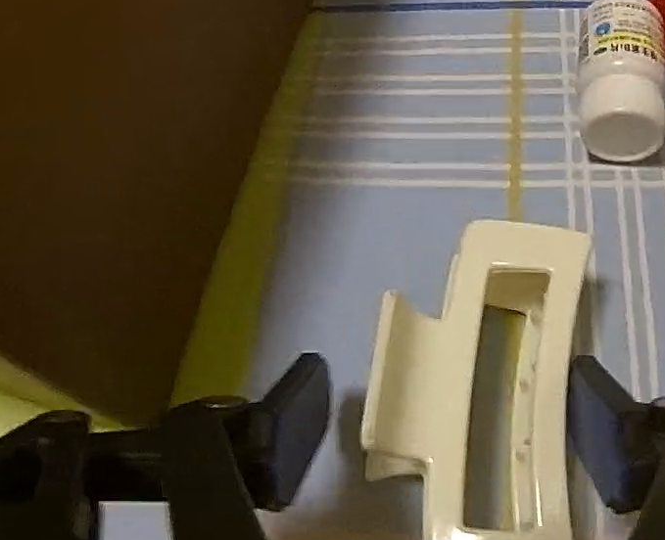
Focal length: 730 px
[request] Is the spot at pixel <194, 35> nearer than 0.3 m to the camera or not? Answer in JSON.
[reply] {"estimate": true}
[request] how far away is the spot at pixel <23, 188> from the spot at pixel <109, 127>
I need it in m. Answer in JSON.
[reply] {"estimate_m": 0.029}
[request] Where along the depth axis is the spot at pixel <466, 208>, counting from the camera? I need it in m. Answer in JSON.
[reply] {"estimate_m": 0.203}
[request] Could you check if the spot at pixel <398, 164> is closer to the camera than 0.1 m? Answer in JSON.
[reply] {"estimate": false}
